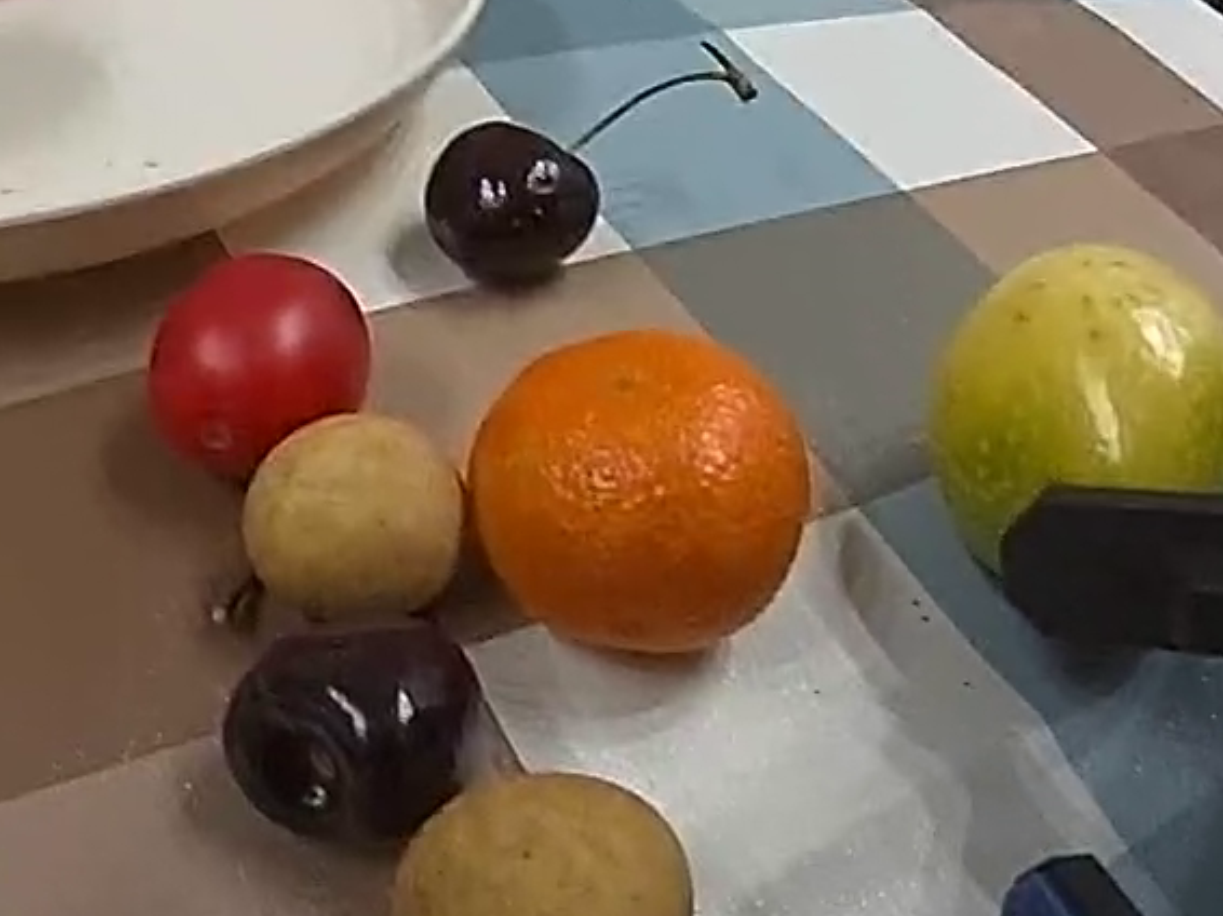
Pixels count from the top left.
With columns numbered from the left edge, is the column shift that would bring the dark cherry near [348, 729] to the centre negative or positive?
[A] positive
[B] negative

[A] positive

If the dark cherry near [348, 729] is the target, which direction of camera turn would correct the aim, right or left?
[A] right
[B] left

[B] left

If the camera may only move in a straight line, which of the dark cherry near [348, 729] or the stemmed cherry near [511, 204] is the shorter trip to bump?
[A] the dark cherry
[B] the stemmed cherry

[A] the dark cherry

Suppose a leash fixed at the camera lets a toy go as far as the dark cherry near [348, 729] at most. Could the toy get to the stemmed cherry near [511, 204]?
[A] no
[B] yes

[A] no

